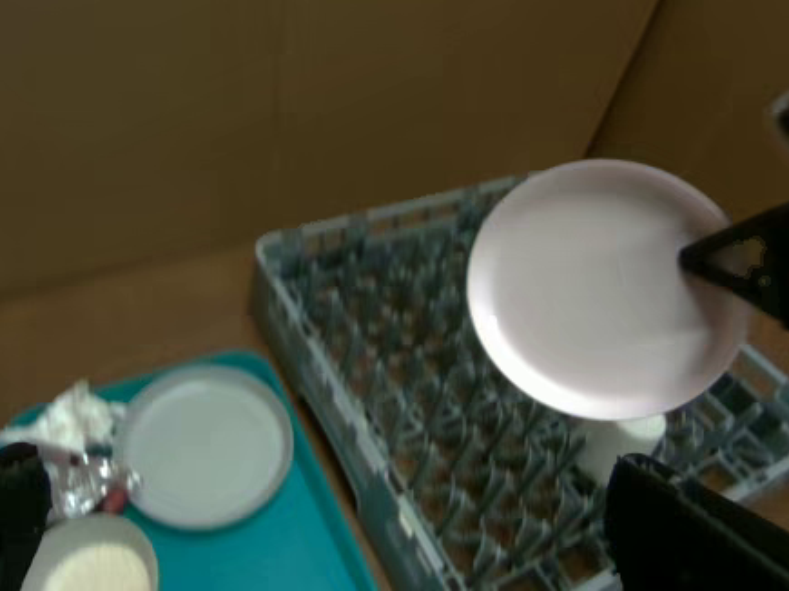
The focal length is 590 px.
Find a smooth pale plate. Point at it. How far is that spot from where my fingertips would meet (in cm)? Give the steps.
Where the fingertips would meet: at (322, 474), depth ~ 9.5 cm
Smooth pale plate: at (610, 334), depth ~ 43.3 cm
Forward = object depth - fingertip depth = 43.3 - 9.5 = 33.8 cm
Right of the fingertips ~ 20.9 cm
Down from the fingertips ~ 1.7 cm
Distance = sqrt(forward**2 + right**2 + down**2) = sqrt(33.8**2 + 20.9**2 + 1.7**2) = 39.8 cm
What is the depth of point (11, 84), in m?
0.589
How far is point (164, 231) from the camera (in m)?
0.803
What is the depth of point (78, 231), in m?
0.743
